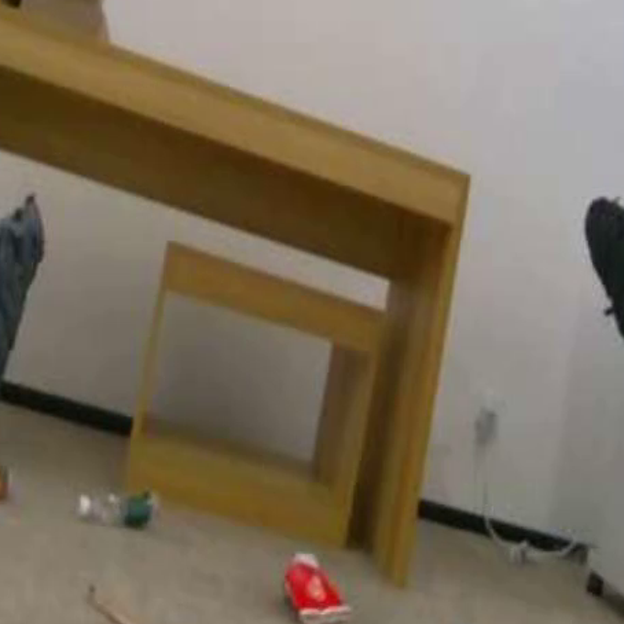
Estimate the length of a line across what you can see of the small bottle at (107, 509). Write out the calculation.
Physical size ≈ 15.9 cm
Edge pixels: (77, 509), (156, 509)
Size in the image = 156 - 77 = 79 px
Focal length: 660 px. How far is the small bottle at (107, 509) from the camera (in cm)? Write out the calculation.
Distance = focal length · physical size / size in the image = 660 · 15.9 / 79 = 132.8 cm
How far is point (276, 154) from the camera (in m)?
1.53
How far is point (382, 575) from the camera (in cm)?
157.7
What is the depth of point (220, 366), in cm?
208.1
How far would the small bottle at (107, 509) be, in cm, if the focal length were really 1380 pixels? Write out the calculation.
Distance = focal length · physical size / size in the image = 1380 · 15.9 / 79 = 277.7 cm
